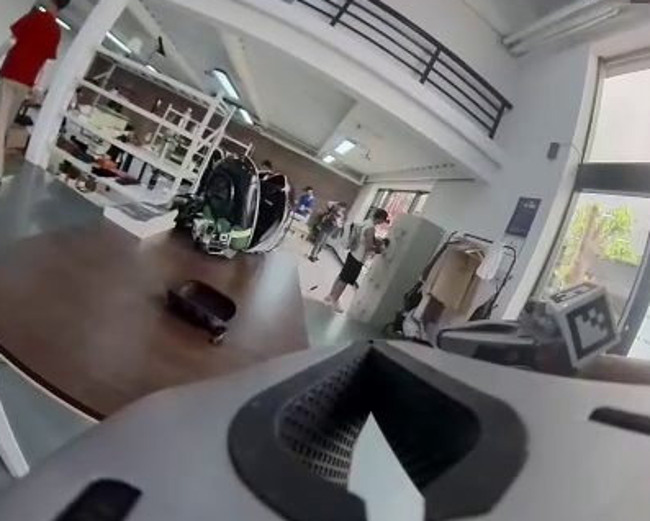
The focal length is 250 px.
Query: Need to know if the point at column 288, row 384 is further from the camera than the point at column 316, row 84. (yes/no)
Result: No.
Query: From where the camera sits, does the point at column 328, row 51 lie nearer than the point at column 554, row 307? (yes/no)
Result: No.
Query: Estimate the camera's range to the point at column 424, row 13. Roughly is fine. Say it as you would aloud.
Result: Two hundred twelve centimetres.
